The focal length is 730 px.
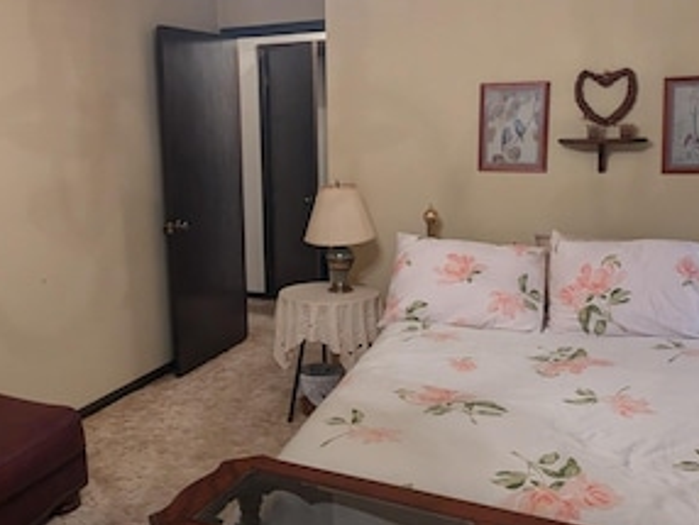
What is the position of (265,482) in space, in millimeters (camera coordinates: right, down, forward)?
(-213, 534, 1797)

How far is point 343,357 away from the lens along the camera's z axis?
3553 mm

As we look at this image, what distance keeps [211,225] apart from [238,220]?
0.31m

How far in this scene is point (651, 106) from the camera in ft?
10.9

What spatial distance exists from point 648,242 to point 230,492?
6.76 ft

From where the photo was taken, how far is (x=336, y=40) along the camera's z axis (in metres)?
3.72

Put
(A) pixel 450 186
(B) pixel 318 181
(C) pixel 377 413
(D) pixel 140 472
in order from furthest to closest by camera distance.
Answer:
(B) pixel 318 181 → (A) pixel 450 186 → (D) pixel 140 472 → (C) pixel 377 413

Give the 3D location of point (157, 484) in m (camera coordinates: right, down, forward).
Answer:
(-0.80, 0.92, 3.00)

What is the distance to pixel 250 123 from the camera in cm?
549

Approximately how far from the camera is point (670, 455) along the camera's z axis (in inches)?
78.7

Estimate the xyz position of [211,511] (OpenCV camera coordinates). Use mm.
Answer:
(-317, 557, 1645)

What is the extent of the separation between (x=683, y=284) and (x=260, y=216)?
3.42m

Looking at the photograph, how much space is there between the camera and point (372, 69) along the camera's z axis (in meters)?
3.69

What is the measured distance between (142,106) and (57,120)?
2.06 feet

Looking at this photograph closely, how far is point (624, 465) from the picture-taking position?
1.96 m

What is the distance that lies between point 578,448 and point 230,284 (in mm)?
2958

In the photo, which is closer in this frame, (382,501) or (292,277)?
(382,501)

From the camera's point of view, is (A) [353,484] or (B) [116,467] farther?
(B) [116,467]

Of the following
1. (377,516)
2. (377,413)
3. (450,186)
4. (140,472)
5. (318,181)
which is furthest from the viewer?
(318,181)

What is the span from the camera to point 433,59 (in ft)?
11.7

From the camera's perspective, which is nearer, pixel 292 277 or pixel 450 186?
pixel 450 186

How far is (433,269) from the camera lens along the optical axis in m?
3.19

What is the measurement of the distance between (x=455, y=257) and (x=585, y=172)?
2.53ft
